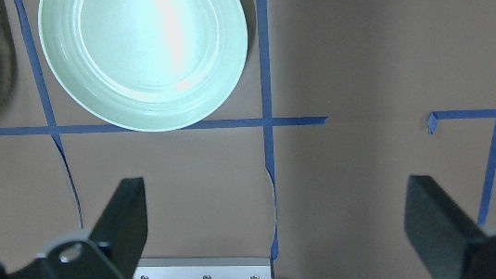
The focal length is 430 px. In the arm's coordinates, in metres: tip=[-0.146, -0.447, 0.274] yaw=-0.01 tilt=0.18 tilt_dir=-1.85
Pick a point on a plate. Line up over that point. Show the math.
Plate: at (142, 26)
Spot straight below the gripper: (275, 14)
Error right in the picture ≈ -0.127 m
Error up in the picture ≈ -0.009 m
Picture right, in the arm's axes = (cos(yaw), sin(yaw)) = (cos(-0.01), sin(-0.01)) = (1.000, -0.010)
Picture up, in the arm's axes = (-sin(yaw), cos(yaw)) = (0.010, 1.000)
Move = error right · picture right + error up · picture up = -0.127 · (1.000, -0.010) + (-0.009) · (0.010, 1.000) = (-0.127, -0.008) m
New position = tip + move = (-0.146, -0.447) + (-0.127, -0.008) = (-0.273, -0.455) m
Distance to move = √((-0.127)² + (-0.008)²) = 0.127 m
Lined up to begin with (within 0.02 m)? 0.127 ≥ 0.02, so no
